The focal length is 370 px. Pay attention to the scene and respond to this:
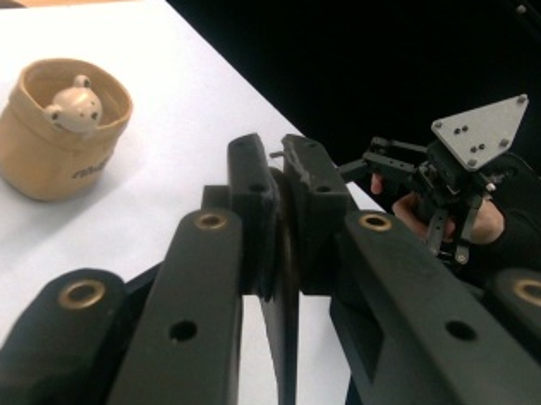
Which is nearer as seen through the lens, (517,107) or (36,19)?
(517,107)

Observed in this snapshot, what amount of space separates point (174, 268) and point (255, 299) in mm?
288

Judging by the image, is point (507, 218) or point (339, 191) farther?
point (507, 218)

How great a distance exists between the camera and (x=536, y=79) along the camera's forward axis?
1063 mm

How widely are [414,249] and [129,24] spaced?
0.518 metres

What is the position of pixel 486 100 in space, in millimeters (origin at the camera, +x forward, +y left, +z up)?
(1119, -627, 298)

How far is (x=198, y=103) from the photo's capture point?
47.1 centimetres

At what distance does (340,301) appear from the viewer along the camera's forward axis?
8.7cm

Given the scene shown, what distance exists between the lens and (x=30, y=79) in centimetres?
23.8

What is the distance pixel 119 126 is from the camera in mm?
259

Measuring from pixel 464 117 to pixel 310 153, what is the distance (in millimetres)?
259

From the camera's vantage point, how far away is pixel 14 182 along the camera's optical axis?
25.1 centimetres

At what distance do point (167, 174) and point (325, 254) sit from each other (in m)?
0.302

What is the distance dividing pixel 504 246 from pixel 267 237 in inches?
15.59

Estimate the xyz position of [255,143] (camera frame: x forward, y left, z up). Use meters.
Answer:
(0.119, 0.005, 0.019)

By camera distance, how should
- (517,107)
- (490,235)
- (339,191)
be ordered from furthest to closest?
(490,235)
(517,107)
(339,191)

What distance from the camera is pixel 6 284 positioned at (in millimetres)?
223

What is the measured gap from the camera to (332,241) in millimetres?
89

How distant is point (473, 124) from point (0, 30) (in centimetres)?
43.3

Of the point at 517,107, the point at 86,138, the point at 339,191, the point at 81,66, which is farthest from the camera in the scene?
the point at 517,107

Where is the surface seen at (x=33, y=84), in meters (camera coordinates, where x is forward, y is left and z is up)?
(0.244, 0.162, 0.081)

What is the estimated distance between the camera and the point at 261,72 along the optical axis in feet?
4.086
